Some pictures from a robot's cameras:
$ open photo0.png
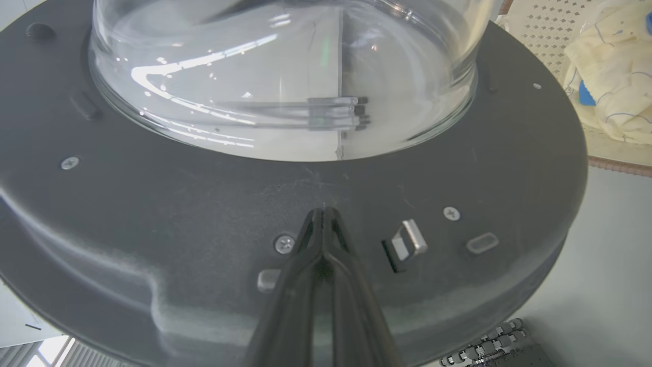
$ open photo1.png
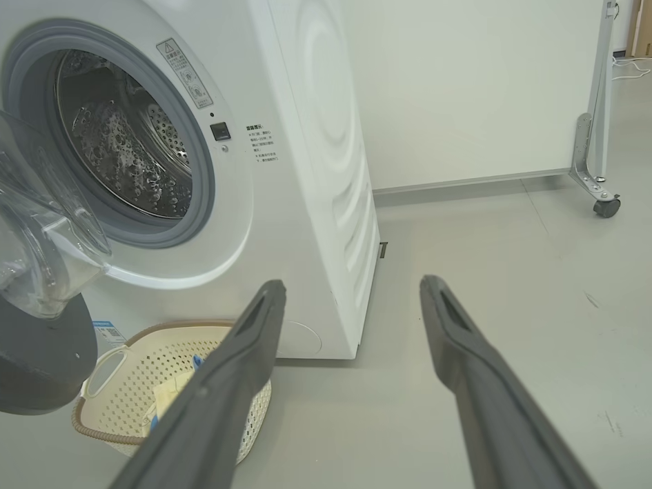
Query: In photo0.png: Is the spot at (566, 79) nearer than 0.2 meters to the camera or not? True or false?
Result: False.
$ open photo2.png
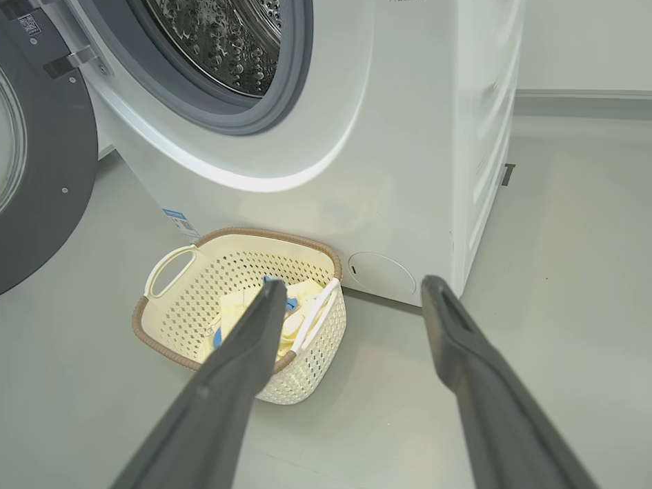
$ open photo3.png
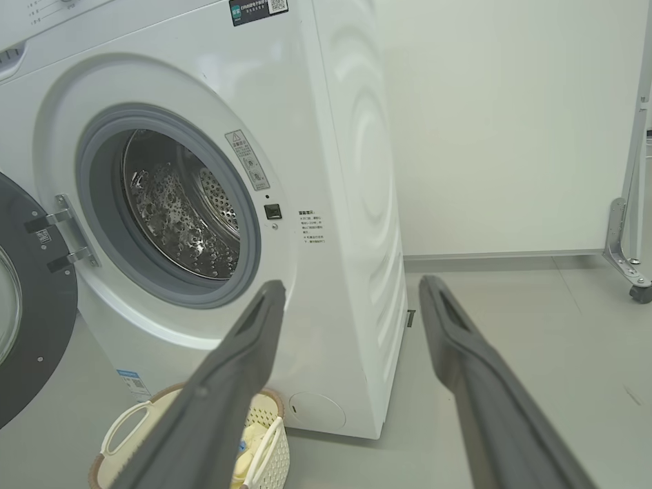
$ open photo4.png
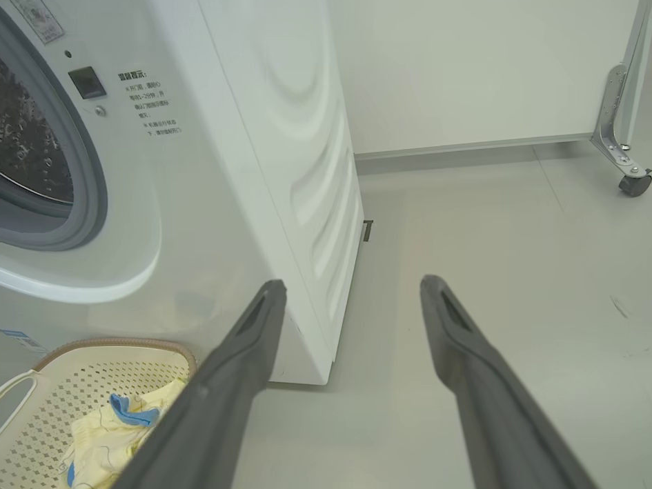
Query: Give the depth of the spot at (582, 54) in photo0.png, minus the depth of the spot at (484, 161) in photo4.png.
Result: -0.575 meters.
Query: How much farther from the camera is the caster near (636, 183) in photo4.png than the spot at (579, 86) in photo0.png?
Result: 0.334 meters.
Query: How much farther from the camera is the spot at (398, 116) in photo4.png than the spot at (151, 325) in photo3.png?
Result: 0.171 meters.
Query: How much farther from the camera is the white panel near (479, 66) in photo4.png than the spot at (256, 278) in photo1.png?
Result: 0.173 meters.
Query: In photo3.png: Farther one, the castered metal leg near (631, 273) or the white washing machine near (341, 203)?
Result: The castered metal leg.
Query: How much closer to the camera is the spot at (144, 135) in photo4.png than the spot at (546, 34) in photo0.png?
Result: 0.088 meters.
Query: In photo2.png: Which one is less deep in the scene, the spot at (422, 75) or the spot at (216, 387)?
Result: The spot at (216, 387).
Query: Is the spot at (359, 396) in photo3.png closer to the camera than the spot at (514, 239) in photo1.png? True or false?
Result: True.
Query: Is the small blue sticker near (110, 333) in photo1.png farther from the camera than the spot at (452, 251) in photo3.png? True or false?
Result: False.
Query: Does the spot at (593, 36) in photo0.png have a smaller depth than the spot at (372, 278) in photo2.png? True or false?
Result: True.
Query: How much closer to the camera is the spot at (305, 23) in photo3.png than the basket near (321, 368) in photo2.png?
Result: 0.110 meters.
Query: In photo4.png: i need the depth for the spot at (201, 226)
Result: ~0.321 meters.
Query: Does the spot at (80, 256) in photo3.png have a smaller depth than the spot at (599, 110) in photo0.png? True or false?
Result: False.
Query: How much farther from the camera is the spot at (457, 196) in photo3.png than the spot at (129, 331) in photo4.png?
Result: 0.474 meters.
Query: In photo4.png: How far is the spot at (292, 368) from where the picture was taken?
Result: ~0.477 meters.
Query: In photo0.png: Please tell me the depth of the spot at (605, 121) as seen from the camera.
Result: ~0.282 meters.
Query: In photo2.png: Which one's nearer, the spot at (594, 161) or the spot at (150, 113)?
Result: The spot at (150, 113).
